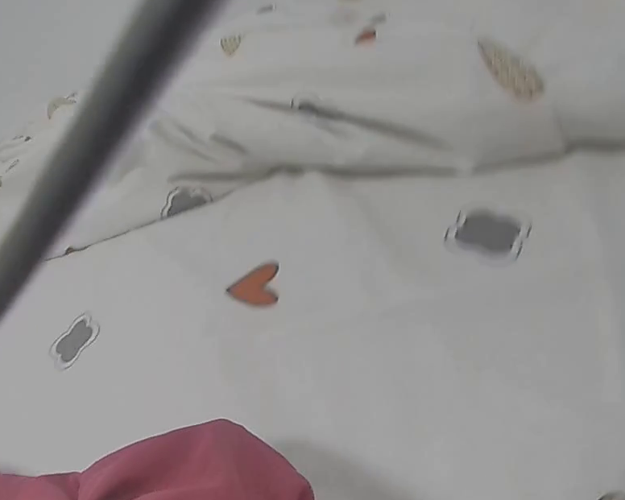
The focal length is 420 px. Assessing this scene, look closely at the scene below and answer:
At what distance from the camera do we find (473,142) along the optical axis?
0.27 meters

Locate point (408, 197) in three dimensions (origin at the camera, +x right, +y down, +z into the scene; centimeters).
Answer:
(6.3, -3.5, 28.1)

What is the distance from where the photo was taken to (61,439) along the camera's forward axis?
0.648 feet

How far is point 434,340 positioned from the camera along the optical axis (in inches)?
7.54

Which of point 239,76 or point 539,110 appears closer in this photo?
point 539,110

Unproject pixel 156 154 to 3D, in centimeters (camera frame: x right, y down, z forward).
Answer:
(-13.3, -8.7, 35.3)

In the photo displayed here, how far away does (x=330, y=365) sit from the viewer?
19.4cm

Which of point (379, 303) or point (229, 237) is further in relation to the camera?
point (229, 237)

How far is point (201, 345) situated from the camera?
22.7cm

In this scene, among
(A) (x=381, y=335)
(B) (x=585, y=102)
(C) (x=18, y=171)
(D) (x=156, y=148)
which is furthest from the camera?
(C) (x=18, y=171)

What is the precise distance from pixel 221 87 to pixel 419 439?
12.19 inches

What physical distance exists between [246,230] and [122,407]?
0.15 m

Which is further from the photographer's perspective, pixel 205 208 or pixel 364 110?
pixel 205 208

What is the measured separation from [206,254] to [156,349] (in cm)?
8.7

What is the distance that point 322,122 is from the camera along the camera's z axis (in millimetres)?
305

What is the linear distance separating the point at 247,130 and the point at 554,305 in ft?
0.80

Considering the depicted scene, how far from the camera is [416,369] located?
0.18 meters

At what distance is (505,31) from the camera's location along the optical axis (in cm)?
30.3

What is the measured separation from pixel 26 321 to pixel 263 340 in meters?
0.24

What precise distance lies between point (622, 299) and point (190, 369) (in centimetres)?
22.4

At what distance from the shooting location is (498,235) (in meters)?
0.23

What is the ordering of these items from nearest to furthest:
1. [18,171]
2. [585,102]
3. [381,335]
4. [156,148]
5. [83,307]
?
[381,335], [585,102], [83,307], [156,148], [18,171]

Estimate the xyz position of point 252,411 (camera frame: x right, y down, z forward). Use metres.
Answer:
(-0.027, 0.075, 0.184)
